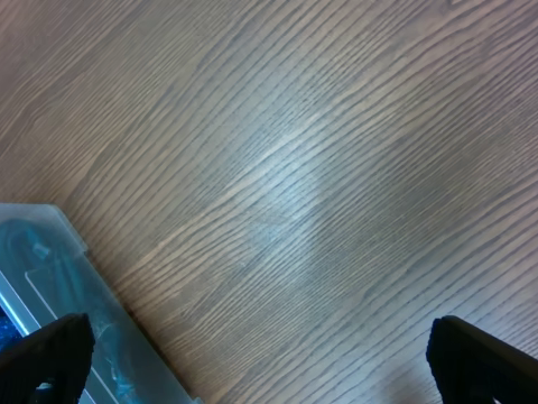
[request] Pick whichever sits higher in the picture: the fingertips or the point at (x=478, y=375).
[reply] The fingertips are higher in the picture.
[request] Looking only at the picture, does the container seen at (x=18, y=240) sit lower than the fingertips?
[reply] No.
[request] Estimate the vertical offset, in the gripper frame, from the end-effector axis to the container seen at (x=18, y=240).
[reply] Move the gripper 0.101 m down.
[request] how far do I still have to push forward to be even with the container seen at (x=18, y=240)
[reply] Around 0.215 m to go.
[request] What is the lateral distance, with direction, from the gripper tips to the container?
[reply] 0.225 m left, roughly.
